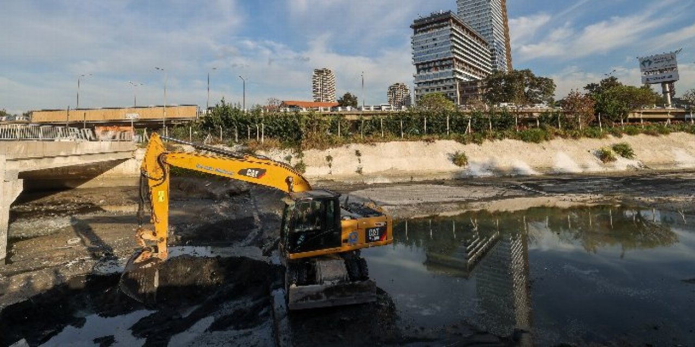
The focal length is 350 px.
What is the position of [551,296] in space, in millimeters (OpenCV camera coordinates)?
(5693, 3449, 9773)

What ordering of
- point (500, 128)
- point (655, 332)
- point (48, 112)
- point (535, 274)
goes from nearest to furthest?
point (655, 332), point (535, 274), point (500, 128), point (48, 112)

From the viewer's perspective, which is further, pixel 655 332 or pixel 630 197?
pixel 630 197

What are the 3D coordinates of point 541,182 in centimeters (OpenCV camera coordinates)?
(1795, 83, 3247)

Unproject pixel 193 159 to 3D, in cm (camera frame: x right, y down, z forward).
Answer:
(-440, -41, 1002)

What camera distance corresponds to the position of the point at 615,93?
63562 mm

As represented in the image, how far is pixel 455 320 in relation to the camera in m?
8.57

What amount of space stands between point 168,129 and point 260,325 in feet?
179

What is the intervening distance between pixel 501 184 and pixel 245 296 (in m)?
28.0

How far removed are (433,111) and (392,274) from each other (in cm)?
4097

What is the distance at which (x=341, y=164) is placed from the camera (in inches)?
1521

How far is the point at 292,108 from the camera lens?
6106 cm

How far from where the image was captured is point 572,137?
44.8 metres

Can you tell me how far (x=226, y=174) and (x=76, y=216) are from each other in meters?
16.4

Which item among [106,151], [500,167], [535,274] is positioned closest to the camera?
[535,274]

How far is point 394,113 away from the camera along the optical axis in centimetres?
5166

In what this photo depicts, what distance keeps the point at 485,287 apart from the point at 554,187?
2296 centimetres

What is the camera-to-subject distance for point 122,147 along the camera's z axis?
27.6m

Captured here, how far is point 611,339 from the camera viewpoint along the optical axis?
24.8ft

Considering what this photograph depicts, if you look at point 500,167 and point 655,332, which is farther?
point 500,167

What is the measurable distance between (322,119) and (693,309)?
124 ft

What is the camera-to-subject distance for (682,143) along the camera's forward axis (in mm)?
45594

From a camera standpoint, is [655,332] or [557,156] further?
[557,156]
